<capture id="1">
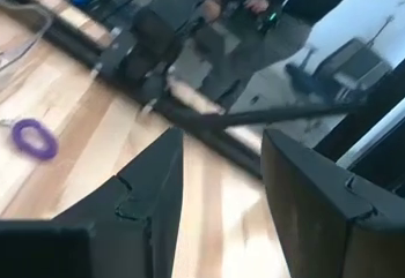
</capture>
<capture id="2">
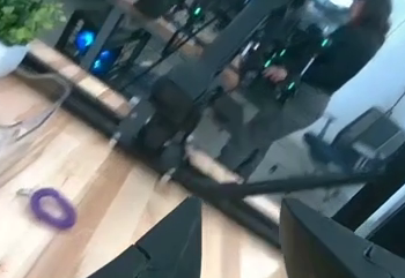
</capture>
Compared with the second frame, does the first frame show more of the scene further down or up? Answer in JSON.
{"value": "down"}
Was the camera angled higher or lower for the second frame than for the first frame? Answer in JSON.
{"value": "higher"}
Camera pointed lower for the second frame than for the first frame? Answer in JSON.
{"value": "no"}
